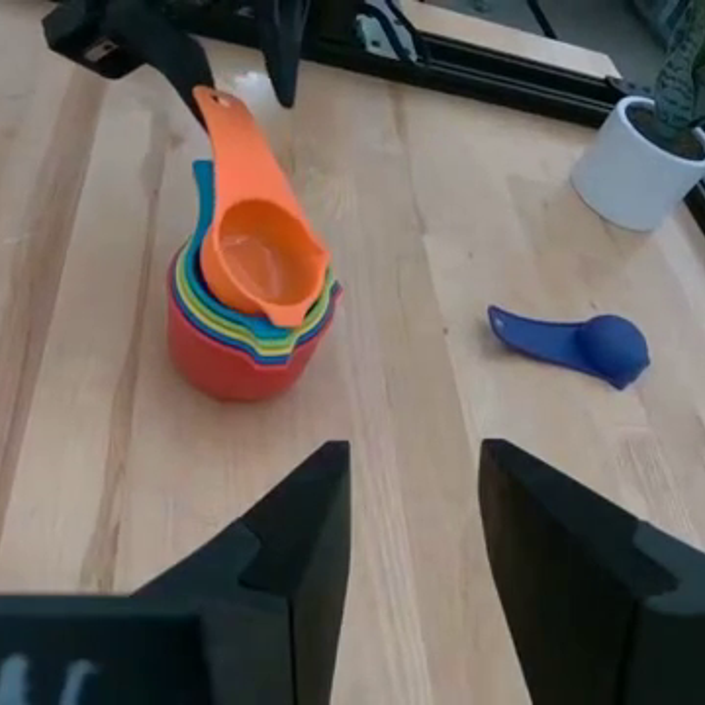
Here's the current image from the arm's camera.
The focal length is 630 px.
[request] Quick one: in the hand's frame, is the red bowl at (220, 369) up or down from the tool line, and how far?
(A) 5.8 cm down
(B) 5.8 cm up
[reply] (A) 5.8 cm down
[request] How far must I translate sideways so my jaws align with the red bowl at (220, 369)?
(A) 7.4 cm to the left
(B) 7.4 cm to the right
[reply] (A) 7.4 cm to the left
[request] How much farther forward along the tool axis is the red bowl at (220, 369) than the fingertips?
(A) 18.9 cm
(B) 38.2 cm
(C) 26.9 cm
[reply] (A) 18.9 cm
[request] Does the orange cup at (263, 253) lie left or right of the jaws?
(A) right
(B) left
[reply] (B) left
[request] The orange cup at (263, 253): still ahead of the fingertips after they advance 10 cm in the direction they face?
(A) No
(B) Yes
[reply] (B) Yes
